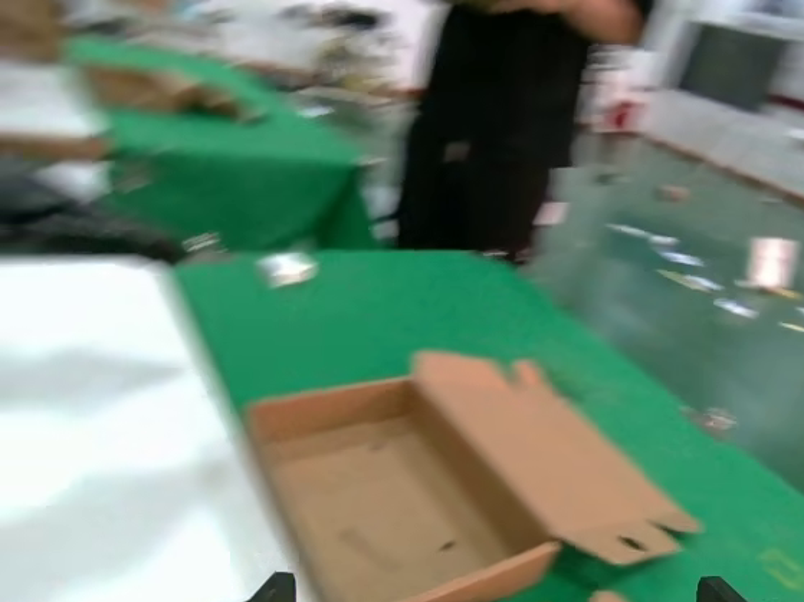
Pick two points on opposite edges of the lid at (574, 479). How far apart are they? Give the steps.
Real size ≈ 32.2 cm
Opposite edges: (440, 352), (655, 556)
Size in the image = √((655 − 440)² + (556 − 352)²) = 296 px
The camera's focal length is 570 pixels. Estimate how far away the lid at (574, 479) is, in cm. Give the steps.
Distance from the camera = focal length × real size ÷ size in the image = 570 × 32.2 ÷ 296 = 62.0 cm
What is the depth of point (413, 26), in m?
5.594
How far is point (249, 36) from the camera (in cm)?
489.7
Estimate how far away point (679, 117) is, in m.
6.455
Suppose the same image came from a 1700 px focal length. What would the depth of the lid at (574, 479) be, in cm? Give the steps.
Distance from the camera = focal length × real size ÷ size in the image = 1700 × 32.2 ÷ 296 = 184.9 cm
